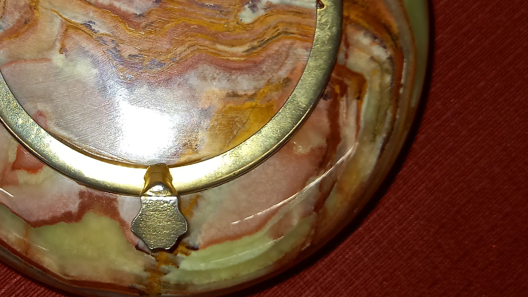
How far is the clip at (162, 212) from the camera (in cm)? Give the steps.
Edge pixels: (146, 169), (172, 246)
Physical size ≈ 2.5 cm
Size in the image = √((172 − 146)² + (246 − 169)²) = 81 px
Focal length ≈ 790 px
Distance = focal length × physical size / size in the image = 790 × 2.5 / 81 = 24.4 cm
